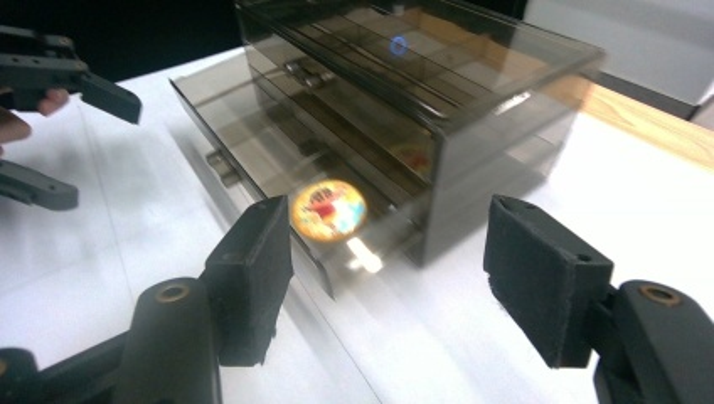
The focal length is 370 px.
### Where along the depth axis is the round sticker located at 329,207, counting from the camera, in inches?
8.3 in.

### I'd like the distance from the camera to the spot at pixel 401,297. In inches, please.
8.6 in.

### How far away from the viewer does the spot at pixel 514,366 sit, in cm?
18.8 cm.

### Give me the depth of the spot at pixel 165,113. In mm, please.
365 mm.

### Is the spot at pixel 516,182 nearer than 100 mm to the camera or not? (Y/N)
N.

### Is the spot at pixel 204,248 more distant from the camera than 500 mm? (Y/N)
N.

